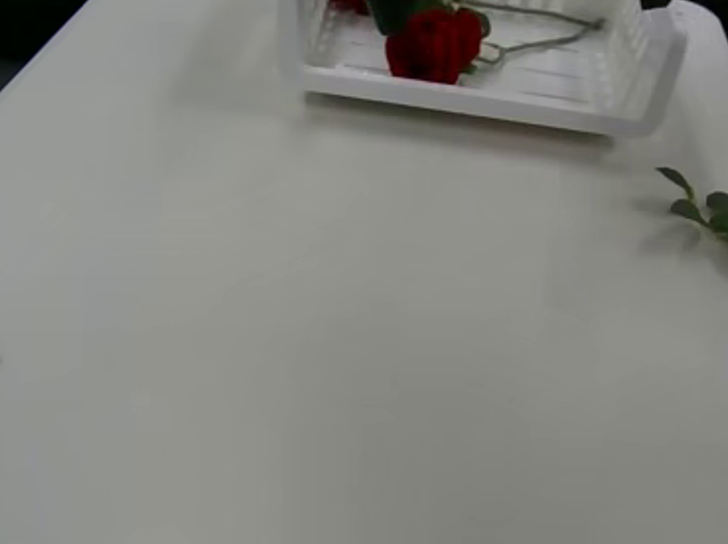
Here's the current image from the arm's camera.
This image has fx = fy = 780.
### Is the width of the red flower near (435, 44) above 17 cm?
No

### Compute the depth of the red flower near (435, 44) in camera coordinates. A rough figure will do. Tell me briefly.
Depth: 71 cm.

